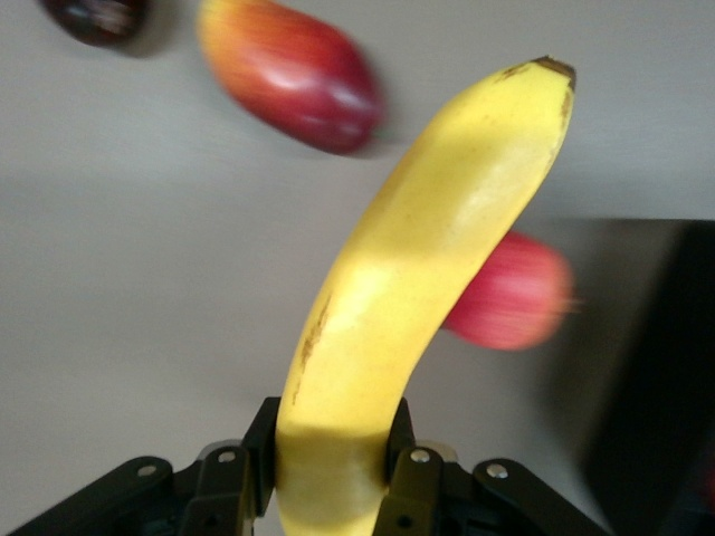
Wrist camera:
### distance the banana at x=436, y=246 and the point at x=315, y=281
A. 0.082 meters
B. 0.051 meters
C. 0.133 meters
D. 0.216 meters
D

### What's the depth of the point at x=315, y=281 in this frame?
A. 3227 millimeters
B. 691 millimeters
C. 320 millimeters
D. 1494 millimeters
C

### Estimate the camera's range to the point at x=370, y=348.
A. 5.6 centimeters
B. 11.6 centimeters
B

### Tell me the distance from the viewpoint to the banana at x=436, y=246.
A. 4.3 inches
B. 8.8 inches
A

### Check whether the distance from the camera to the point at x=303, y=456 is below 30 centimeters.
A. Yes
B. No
A

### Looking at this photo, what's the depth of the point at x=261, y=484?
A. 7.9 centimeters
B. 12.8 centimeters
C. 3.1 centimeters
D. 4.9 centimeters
B

